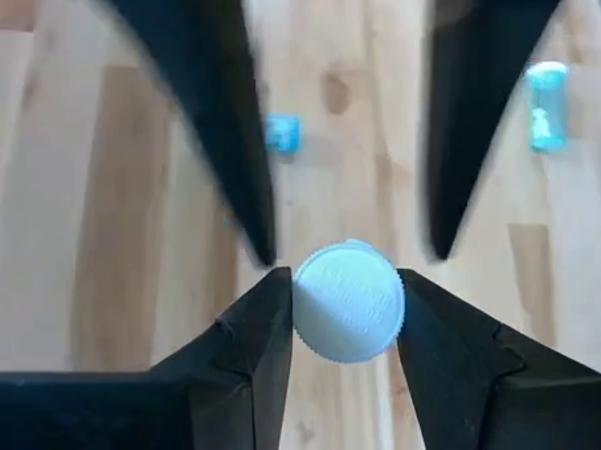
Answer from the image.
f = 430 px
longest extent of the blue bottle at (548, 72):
6.8 cm
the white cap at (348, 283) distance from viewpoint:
9.2 cm
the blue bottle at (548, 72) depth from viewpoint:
31.6 cm
